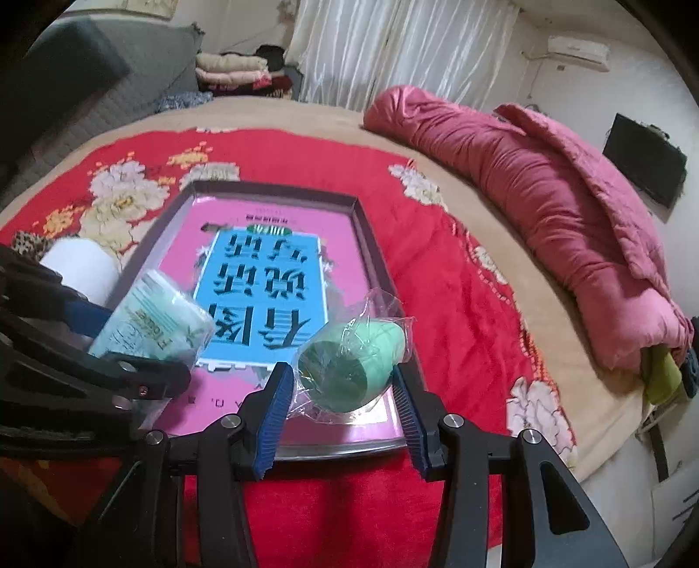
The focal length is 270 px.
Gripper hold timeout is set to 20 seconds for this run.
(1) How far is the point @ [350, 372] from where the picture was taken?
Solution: about 110mm
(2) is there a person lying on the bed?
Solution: No, nobody is on the bed.
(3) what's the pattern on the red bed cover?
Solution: It has large, pale flowers printed on it.
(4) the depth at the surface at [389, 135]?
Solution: about 916mm
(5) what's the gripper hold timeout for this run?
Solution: The hold timeout is 20 seconds.
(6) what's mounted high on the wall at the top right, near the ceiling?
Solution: It's a white air conditioner unit.
